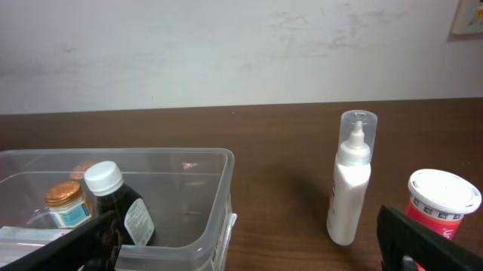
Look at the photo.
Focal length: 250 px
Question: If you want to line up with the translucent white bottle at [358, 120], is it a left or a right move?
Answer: Right

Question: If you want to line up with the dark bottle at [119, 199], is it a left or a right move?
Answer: Left

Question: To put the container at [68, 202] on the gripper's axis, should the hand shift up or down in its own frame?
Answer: Down

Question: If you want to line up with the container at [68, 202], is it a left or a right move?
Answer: Left

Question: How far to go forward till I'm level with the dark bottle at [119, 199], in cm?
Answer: 12 cm

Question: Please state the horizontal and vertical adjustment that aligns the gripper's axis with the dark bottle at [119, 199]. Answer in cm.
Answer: Left by 12 cm, down by 9 cm

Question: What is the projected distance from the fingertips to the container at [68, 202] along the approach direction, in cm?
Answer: 17 cm

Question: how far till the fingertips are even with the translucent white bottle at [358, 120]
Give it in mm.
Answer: 134 mm

